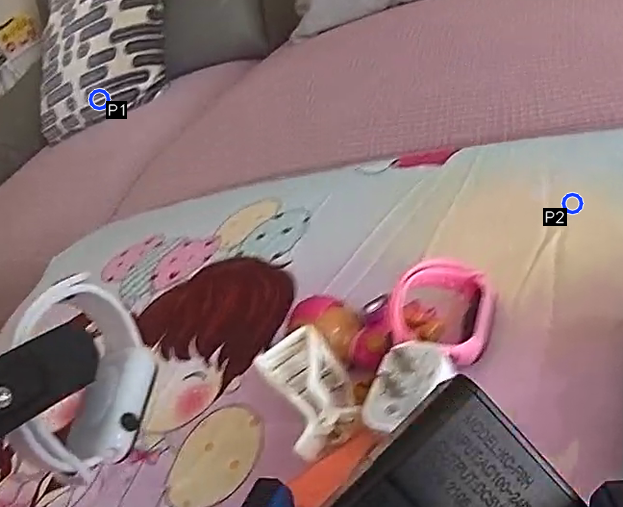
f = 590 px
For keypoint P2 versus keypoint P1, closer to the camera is keypoint P2.
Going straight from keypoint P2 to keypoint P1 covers 1036 millimetres.
